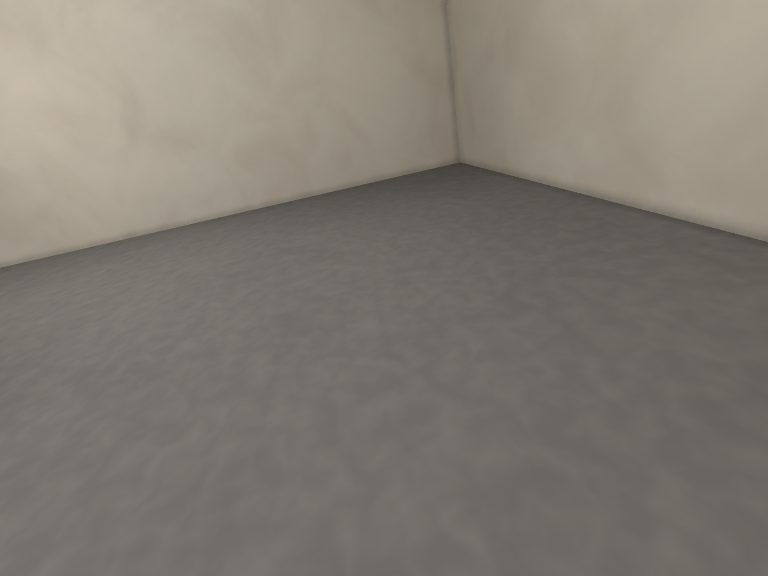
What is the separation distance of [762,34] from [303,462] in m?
1.138

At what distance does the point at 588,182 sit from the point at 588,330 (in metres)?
0.848

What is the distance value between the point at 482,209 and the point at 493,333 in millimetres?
804

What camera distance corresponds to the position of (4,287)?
1.667 metres

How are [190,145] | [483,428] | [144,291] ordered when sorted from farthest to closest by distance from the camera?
[190,145], [144,291], [483,428]

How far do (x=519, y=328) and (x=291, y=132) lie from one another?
193.4cm

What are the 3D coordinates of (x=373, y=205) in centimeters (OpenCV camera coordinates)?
(-5.2, -40.8, 172.7)

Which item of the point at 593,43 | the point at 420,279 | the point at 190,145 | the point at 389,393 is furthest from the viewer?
the point at 190,145

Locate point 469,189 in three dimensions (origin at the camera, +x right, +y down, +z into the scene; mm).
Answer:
(404, -465, 1648)

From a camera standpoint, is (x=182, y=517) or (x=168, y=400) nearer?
(x=182, y=517)

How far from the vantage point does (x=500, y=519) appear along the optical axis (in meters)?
0.372

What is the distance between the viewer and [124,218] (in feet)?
6.977

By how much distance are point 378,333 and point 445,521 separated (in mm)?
389

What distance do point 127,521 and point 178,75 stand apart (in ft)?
7.145

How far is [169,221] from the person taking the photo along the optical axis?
85.77 inches

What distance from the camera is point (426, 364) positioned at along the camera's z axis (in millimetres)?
613

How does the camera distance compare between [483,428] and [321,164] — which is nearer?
[483,428]

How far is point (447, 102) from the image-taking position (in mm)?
2178

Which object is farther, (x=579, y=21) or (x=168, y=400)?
(x=579, y=21)

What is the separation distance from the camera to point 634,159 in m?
1.028

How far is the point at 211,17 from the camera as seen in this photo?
5.927 ft

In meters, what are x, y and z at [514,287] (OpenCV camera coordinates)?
(0.294, -0.001, 0.786)

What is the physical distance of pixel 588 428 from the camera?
44.6cm
